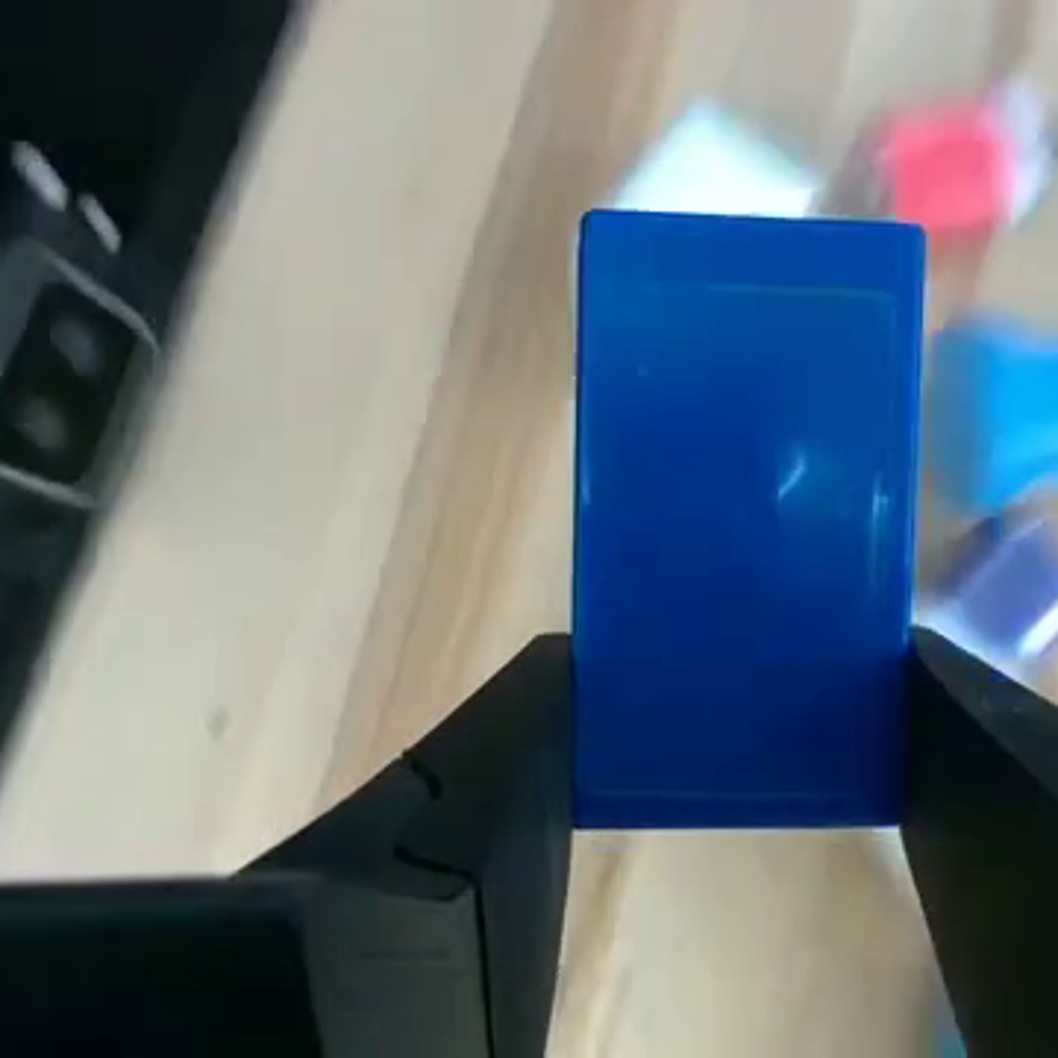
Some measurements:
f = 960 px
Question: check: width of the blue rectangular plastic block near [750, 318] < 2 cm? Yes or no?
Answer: no

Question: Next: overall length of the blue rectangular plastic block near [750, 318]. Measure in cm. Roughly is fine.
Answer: about 6 cm

